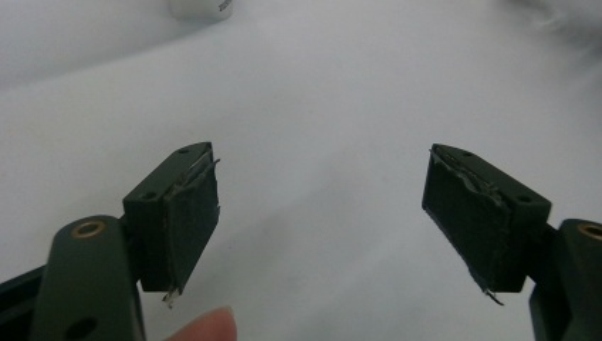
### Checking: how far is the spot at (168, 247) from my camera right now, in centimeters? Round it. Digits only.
7

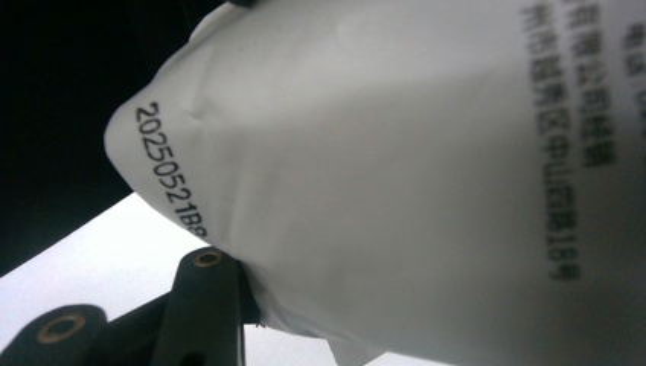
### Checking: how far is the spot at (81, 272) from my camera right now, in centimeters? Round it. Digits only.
30

